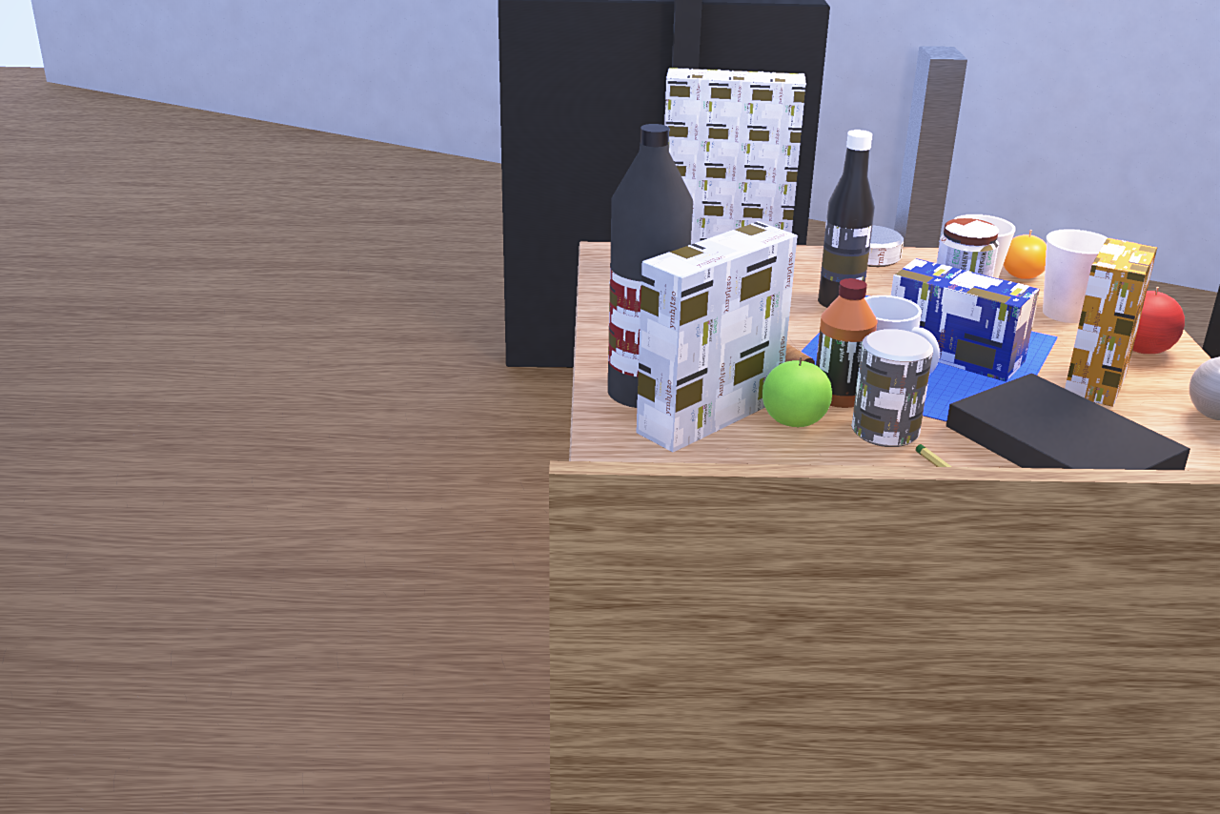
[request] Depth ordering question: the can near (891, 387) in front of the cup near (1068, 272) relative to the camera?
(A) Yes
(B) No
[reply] (A)
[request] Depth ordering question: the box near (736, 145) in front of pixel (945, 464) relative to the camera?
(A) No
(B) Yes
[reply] (A)
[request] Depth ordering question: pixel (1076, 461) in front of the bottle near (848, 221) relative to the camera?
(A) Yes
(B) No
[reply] (A)
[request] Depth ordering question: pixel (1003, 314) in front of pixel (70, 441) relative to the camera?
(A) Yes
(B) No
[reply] (A)
